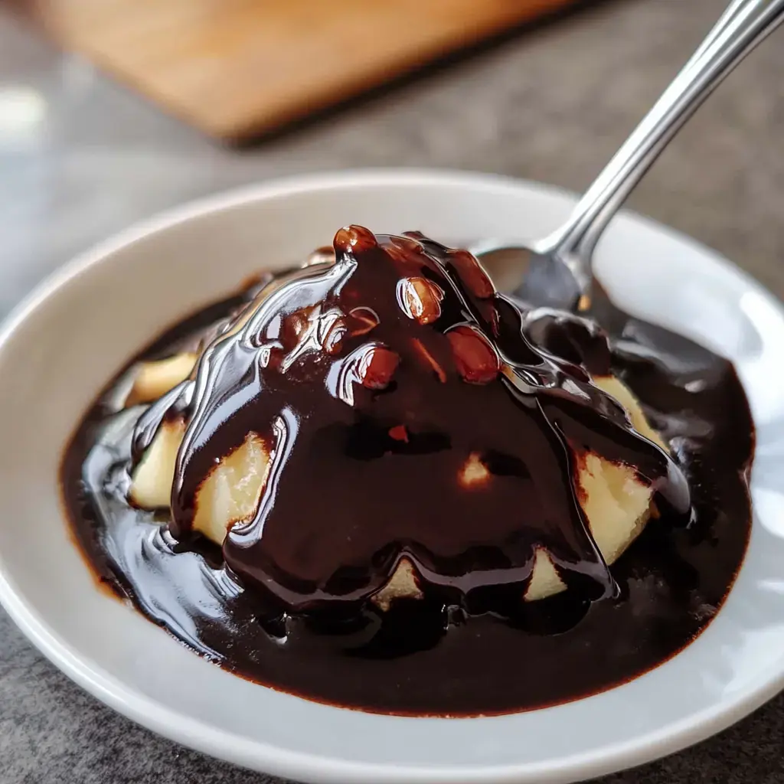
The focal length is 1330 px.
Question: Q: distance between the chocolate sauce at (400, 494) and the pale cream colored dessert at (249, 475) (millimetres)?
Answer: about 33 mm

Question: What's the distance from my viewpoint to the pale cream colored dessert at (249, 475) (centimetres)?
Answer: about 27.7 cm

